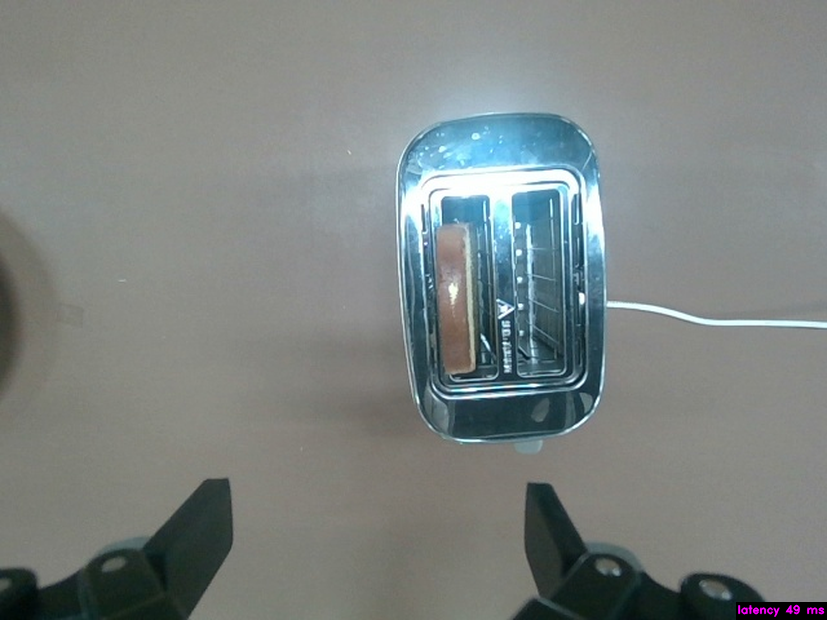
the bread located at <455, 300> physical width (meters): 0.02
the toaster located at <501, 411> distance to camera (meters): 0.39
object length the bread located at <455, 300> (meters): 0.10
